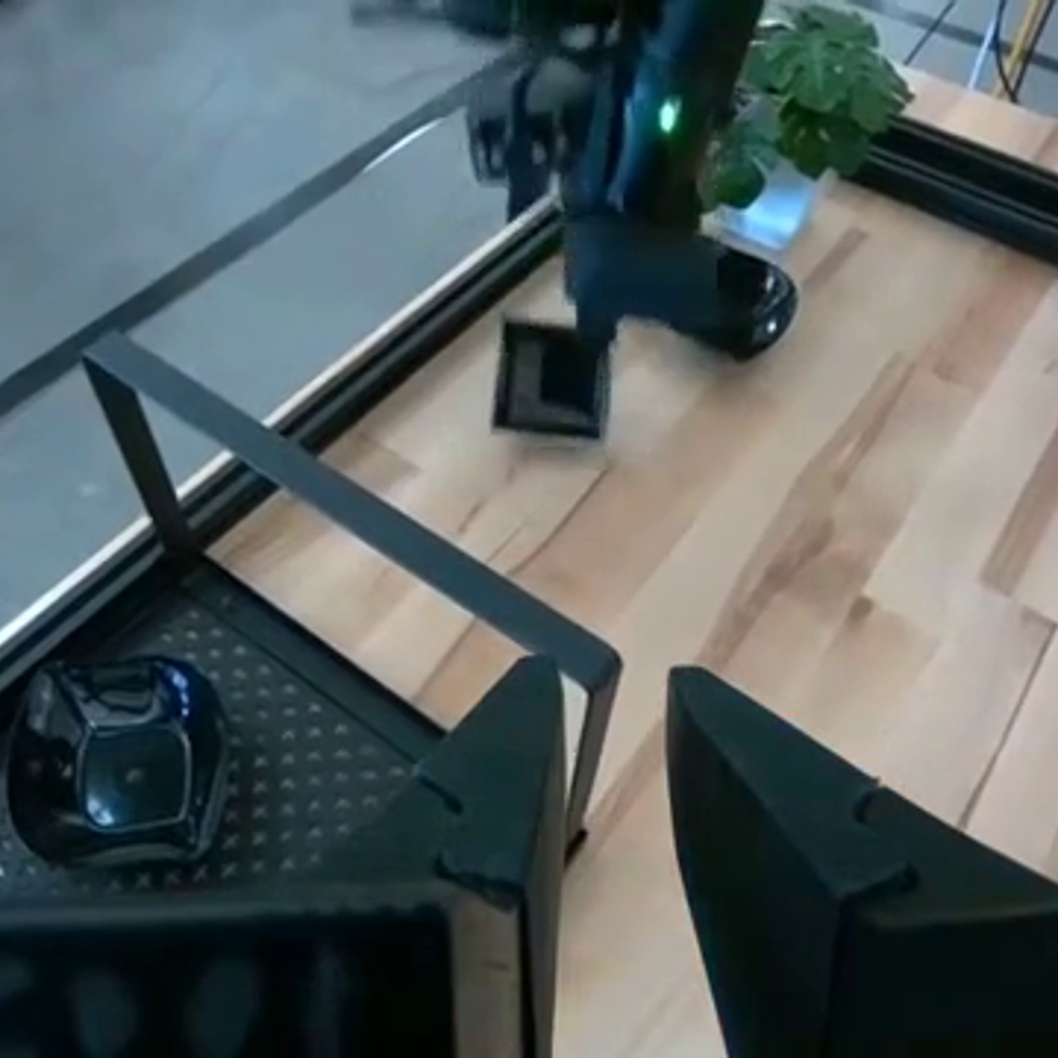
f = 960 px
Does the square black mini plate measure less than 1.8 inches from side to side?
no

